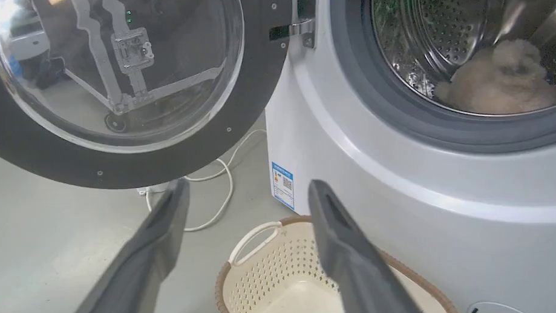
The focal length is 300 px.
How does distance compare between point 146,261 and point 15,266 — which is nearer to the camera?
point 146,261

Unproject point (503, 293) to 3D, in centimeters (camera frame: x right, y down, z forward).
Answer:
(29.6, 18.1, 40.4)

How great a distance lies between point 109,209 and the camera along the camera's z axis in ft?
2.59

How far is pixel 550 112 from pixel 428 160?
0.455ft

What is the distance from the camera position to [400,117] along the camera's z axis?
43.6cm

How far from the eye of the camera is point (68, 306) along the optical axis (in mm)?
545

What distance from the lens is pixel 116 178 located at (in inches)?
16.76

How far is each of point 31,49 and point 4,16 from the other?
0.04 metres

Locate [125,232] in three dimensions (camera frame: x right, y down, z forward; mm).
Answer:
(-394, 197, 715)

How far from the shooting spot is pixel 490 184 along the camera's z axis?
0.38 metres

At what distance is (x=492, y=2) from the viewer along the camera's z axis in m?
0.62

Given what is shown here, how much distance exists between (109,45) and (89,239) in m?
0.58

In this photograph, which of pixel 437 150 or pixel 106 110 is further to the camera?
pixel 437 150

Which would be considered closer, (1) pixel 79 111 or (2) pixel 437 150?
(1) pixel 79 111

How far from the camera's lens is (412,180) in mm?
455

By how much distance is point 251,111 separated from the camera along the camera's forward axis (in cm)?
48.0

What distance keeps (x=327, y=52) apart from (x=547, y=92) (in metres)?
0.30

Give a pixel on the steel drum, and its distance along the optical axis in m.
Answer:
(438, 22), 0.700 m
